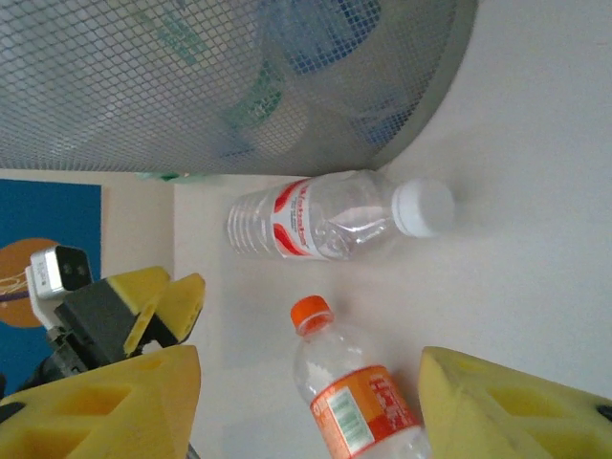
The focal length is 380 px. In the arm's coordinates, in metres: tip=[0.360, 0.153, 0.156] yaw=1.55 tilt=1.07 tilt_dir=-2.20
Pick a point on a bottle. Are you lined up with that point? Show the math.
Bottle: pixel (364, 418)
Where the gripper would land, going straight down: (562, 315)
Error right in the picture ≈ -0.084 m
Error up in the picture ≈ -0.066 m
Picture right, in the arm's axes = (cos(yaw), sin(yaw)) = (cos(1.55), sin(1.55)) = (0.021, 1.000)
Picture up, in the arm's axes = (-sin(yaw), cos(yaw)) = (-1.000, 0.021)
Move = error right · picture right + error up · picture up = -0.084 · (0.021, 1.000) + (-0.066) · (-1.000, 0.021) = (0.064, -0.085) m
Target = tip + move = (0.360, 0.153) + (0.064, -0.085) = (0.424, 0.068) m
Distance to move = √(0.064² + (-0.085)²) = 0.106 m
Lined up (within 0.02 m)? 0.106 ≥ 0.02, so no
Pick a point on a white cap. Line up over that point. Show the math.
White cap: pixel (422, 203)
Where the gripper would land, going straight down: (562, 315)
Error right in the picture ≈ -0.044 m
Error up in the picture ≈ 0.053 m
Picture right, in the arm's axes = (cos(yaw), sin(yaw)) = (cos(1.55), sin(1.55)) = (0.021, 1.000)
Picture up, in the arm's axes = (-sin(yaw), cos(yaw)) = (-1.000, 0.021)
Move = error right · picture right + error up · picture up = -0.044 · (0.021, 1.000) + 0.053 · (-1.000, 0.021) = (-0.054, -0.043) m
Target = tip + move = (0.360, 0.153) + (-0.054, -0.043) = (0.306, 0.110) m
Distance to move = √((-0.054)² + (-0.043)²) = 0.069 m
Lined up before moving (within 0.02 m)? 0.069 ≥ 0.02, so no
